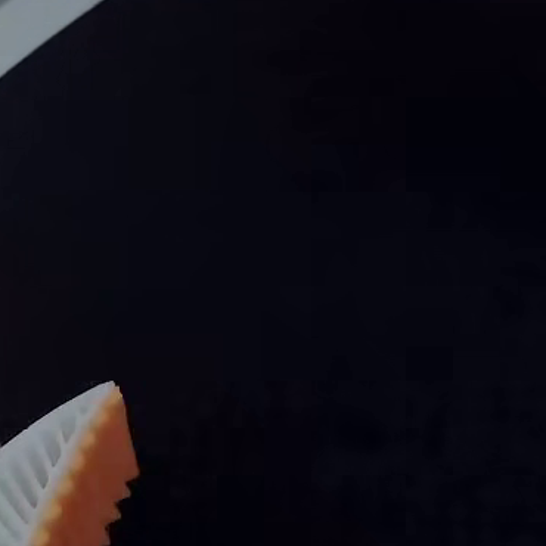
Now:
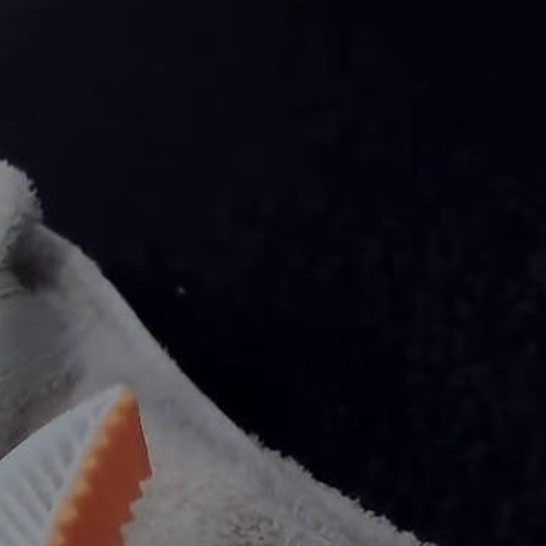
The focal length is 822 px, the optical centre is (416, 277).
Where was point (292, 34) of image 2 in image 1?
[176, 240]
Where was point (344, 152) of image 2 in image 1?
[205, 360]
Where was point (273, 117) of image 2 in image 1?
[153, 322]
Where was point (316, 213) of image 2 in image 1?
[178, 414]
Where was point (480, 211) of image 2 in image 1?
[308, 420]
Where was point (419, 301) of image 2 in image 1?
[252, 497]
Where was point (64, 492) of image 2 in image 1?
on the gripper
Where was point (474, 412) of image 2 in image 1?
out of view
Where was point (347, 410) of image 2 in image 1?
out of view
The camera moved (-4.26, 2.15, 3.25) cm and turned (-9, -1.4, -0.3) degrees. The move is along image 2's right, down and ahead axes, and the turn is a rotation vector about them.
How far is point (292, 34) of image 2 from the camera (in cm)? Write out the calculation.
Same point in image 1: (176, 240)
Lens distortion: too large to triangulate
Depth by eye ≈ 27.1 cm
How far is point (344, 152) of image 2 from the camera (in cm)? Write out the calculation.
Same point in image 1: (205, 360)
Lens distortion: too large to triangulate
Depth by eye ≈ 23.3 cm
